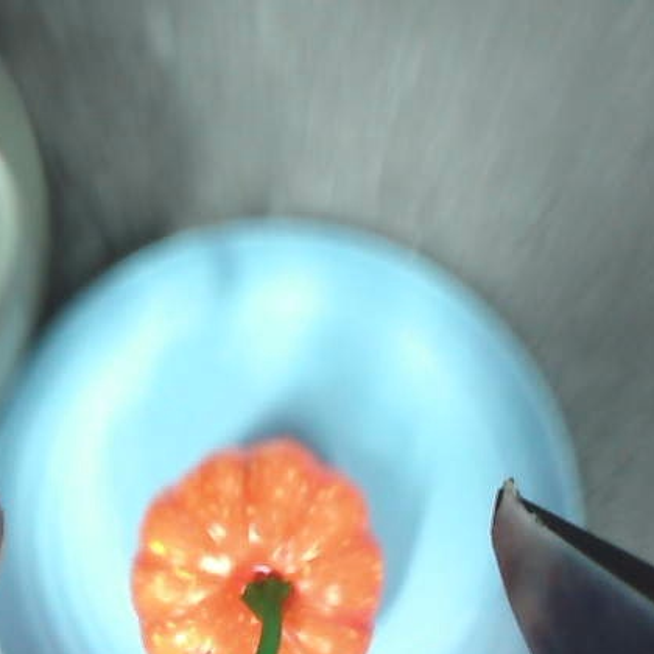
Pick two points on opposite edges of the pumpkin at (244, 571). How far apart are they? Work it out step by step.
Real size ~ 7.2 cm
Endpoints: (132, 573), (381, 569)
Apparent size = sqrt((381 - 132)**2 + (573 - 569)**2) = 249 px
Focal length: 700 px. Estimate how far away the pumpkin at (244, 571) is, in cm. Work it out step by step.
Distance = focal length * real size / apparent size = 700 * 7.2 / 249 = 20.2 cm
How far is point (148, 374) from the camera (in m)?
0.265
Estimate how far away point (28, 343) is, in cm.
24.5
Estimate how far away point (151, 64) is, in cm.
29.3
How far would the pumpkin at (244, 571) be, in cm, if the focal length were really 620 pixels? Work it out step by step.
Distance = focal length * real size / apparent size = 620 * 7.2 / 249 = 17.9 cm
